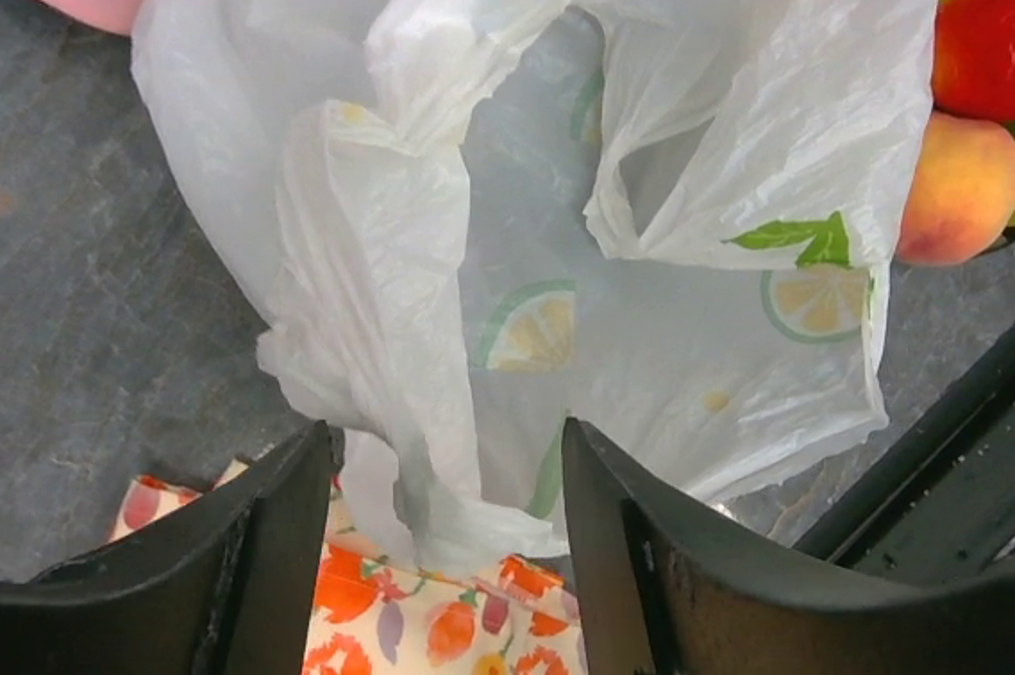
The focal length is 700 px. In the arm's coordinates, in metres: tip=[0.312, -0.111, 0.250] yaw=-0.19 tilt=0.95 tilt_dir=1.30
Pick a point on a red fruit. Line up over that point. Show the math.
Red fruit: pixel (973, 75)
Going straight down, the gripper lands at: (404, 413)
Error right in the image ≈ 0.276 m
Error up in the image ≈ 0.164 m
Image right, in the arm's axes = (cos(yaw), sin(yaw)) = (cos(-0.19), sin(-0.19)) = (0.982, -0.189)
Image up, in the arm's axes = (-sin(yaw), cos(yaw)) = (0.189, 0.982)
Move = error right * image right + error up * image up = 0.276 * (0.982, -0.189) + 0.164 * (0.189, 0.982) = (0.302, 0.109) m
Target = tip + move = (0.312, -0.111) + (0.302, 0.109) = (0.614, -0.002) m
Length of the move = sqrt(0.302^2 + 0.109^2) = 0.321 m
Lined up to begin with (within 0.02 m)? 0.321 >= 0.02, so no
